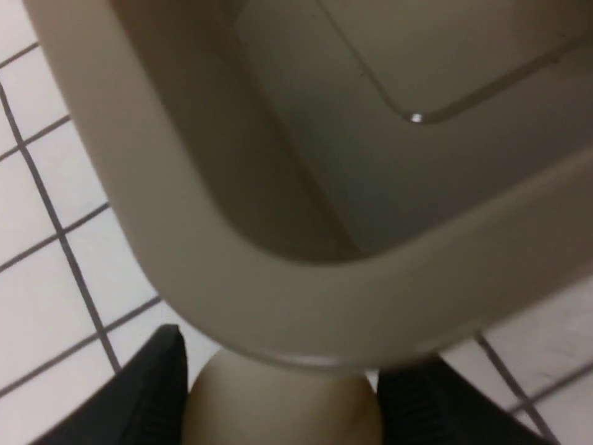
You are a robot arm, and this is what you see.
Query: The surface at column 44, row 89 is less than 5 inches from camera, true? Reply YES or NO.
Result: NO
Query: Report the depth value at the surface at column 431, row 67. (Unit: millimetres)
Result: 182 millimetres
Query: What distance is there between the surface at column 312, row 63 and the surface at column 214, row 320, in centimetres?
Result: 13.4 centimetres
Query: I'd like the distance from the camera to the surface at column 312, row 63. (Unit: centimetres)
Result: 19.0 centimetres
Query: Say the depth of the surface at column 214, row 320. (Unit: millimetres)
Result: 75 millimetres
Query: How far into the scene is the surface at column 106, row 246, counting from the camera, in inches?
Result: 7.2 inches
